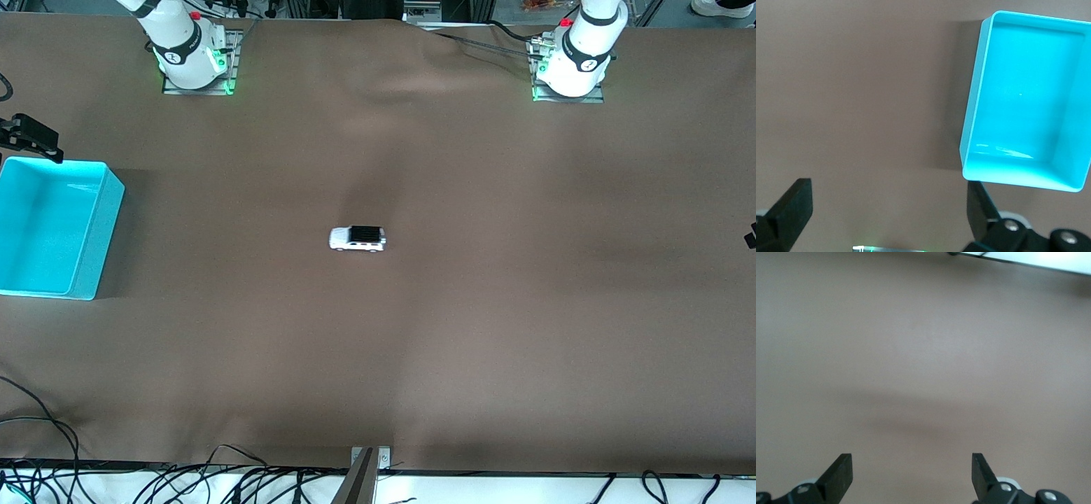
With respect to the gripper, is the bin at (973,122) located on the left or on the right?

right

Along the gripper's forward direction, how far do the fingertips have left to the bin at (973,122) in centimeters?

32.1 cm

